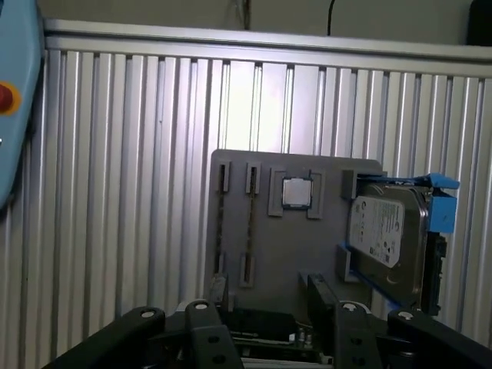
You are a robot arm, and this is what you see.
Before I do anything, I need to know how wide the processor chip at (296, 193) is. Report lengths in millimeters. 33 mm.
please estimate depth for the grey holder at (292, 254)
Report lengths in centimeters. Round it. 37 cm.
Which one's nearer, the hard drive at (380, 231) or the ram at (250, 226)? The hard drive.
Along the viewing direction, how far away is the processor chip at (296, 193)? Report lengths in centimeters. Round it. 36 cm.
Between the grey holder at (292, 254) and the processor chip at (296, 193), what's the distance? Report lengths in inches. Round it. 3 in.
